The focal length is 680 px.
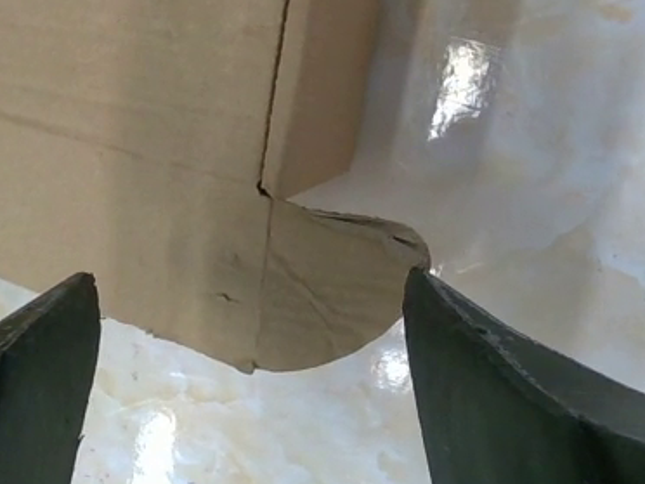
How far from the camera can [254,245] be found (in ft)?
0.52

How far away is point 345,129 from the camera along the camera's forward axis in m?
0.18

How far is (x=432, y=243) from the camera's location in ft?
0.64

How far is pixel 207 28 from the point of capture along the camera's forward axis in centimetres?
14.7

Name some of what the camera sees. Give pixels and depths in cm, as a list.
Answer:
- box (63, 33): 16.1 cm

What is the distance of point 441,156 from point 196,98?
0.07 m

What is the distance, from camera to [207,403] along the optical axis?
0.23 m

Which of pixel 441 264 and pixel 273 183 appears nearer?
pixel 273 183

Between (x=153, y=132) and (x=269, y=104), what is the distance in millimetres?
31

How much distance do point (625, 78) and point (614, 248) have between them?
0.04 m

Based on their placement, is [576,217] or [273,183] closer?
[273,183]

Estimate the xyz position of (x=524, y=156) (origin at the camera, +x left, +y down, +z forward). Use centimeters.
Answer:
(-5.2, -2.2, 18.0)

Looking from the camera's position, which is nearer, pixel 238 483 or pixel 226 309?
pixel 226 309

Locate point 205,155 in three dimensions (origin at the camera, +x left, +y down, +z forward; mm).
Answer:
(27, -20, 154)

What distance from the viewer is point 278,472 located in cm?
23.0

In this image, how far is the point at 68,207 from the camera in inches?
6.79

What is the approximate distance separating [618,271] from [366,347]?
0.07m

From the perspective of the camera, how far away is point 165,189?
16.1 centimetres
